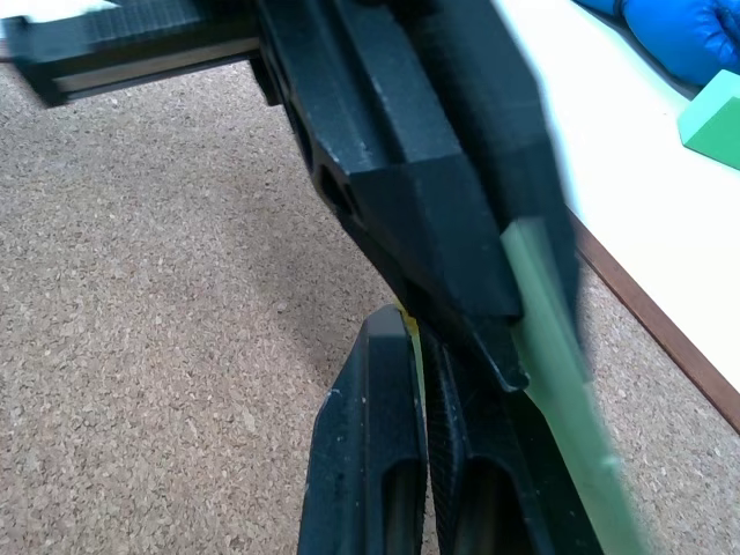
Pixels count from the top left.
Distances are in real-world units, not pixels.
How far is the spot at pixel column 189, row 119 away from the spot at pixel column 199, row 339? Use a full sentence. The distance from the spot at pixel column 189, row 119 to the spot at pixel column 199, row 339 is 0.128 m.
Does the spot at pixel column 135, row 109 lie farther from the camera than the spot at pixel column 269, row 483? yep
Could you estimate how far the spot at pixel column 145, row 435 is from the camera? Use a full sentence. In camera coordinates, the spot at pixel column 145, row 435 has a depth of 0.142 m.
Estimate the camera's range to the spot at pixel column 415, row 90. Use a full sentence. Seen from the camera, the spot at pixel column 415, row 90 lies at a depth of 0.062 m.
What's the z-distance of the spot at pixel column 34, row 437 from the camera? Use a full sentence. In this image, the depth of the spot at pixel column 34, row 437 is roughly 0.134 m.
Find the distance between the spot at pixel column 189, row 119 and the camera. Use a full sentence. The distance from the camera to the spot at pixel column 189, row 119 is 0.233 m.
At what distance from the camera does the spot at pixel column 199, row 339 appear? Use a full sentence. The spot at pixel column 199, row 339 sits 0.165 m from the camera.
How far would I have to move to get from the spot at pixel column 34, row 437 to the spot at pixel column 415, row 90 in a straight line? Use a full sentence. The Euclidean distance from the spot at pixel column 34, row 437 to the spot at pixel column 415, row 90 measures 0.147 m.
